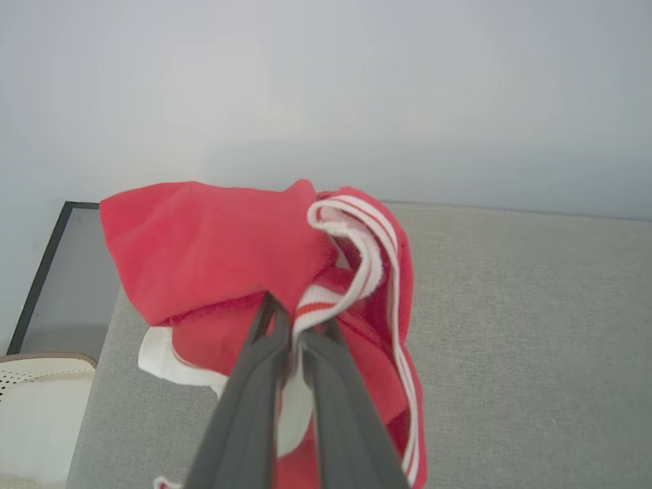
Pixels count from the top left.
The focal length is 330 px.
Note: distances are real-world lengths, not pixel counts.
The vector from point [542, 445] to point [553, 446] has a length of 0.009 m.
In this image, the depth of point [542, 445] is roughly 0.295 m.
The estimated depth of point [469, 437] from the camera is 0.296 m.
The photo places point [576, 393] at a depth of 0.311 m.
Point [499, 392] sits 0.309 m from the camera.
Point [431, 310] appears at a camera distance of 0.335 m.
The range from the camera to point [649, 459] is 0.294 m.
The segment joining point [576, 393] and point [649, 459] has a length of 0.080 m.
